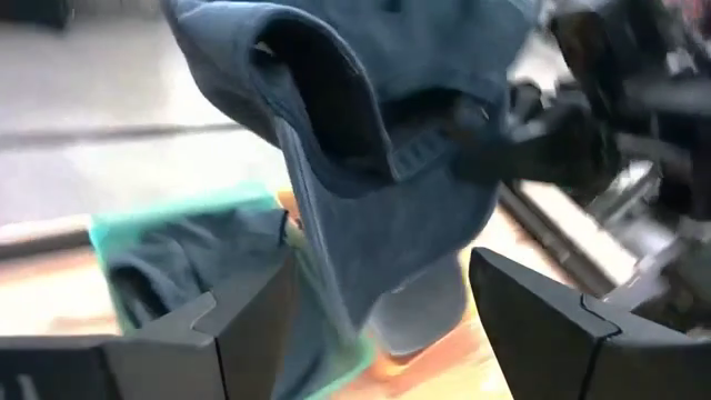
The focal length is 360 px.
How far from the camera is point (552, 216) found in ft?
2.421

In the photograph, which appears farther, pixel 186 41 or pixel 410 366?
pixel 410 366

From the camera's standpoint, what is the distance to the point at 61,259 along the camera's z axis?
36.9 centimetres

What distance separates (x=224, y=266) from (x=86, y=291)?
0.135m

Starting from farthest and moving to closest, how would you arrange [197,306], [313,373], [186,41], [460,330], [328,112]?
1. [460,330]
2. [313,373]
3. [328,112]
4. [186,41]
5. [197,306]

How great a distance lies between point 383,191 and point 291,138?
0.261ft

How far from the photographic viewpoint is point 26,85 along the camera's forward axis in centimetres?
170.0

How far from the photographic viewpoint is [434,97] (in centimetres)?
20.4

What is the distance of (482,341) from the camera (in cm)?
47.4

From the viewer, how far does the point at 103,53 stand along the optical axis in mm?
2039

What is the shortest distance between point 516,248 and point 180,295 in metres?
0.537

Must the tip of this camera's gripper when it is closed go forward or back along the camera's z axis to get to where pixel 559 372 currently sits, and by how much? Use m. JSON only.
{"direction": "back", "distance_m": 0.041}

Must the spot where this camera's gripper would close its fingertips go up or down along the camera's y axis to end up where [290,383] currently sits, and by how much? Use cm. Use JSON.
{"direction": "down", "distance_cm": 15.2}

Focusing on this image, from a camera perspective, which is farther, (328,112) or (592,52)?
(592,52)

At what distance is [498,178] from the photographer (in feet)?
0.764

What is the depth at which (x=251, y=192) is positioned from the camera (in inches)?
16.89

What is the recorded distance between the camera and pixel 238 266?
379 millimetres

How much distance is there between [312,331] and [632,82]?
1.062 feet

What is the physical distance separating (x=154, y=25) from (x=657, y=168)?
9.698ft

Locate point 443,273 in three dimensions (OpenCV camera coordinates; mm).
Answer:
(106, 87, 443)

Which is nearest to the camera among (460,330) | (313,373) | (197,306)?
(197,306)

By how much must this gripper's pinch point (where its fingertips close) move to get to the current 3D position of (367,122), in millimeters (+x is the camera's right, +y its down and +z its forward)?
(-6, -57, 59)

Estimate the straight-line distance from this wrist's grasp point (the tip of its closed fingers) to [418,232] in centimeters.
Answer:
12.1

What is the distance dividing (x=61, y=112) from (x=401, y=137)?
6.724 ft

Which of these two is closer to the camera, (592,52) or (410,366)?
(592,52)

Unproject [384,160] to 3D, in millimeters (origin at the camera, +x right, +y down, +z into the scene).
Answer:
(14, -22, 189)

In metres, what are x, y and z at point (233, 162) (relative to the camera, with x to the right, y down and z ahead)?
(-0.616, -0.200, 1.782)
